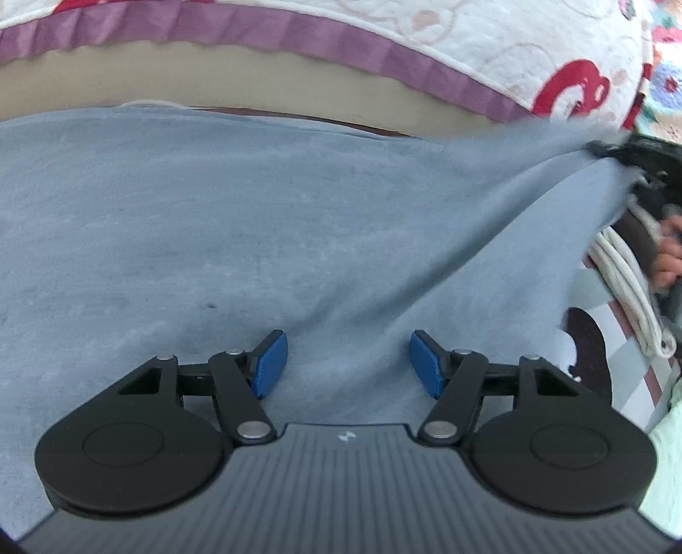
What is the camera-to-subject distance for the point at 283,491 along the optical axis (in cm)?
4.4

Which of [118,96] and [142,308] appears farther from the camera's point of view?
[118,96]

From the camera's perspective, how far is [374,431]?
0.061 m

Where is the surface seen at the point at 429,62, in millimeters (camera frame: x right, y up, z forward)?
(97, 244, 312)

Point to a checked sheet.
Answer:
[597,323]

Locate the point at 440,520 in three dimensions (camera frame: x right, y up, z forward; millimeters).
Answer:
(15, -39, 38)

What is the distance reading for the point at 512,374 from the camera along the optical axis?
87 mm

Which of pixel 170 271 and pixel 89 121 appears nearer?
pixel 170 271

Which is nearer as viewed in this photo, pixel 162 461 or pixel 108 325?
pixel 162 461

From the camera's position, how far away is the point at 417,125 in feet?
1.278

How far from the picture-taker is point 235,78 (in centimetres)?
28.2

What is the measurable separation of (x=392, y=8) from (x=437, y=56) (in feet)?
0.275

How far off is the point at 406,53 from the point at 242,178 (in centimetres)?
24.7

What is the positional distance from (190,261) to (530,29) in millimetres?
461

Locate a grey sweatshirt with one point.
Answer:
[255,222]

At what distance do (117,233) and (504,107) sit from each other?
479mm

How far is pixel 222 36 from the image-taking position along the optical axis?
23.7cm

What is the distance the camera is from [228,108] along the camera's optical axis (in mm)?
308

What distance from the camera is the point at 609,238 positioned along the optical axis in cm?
34.5
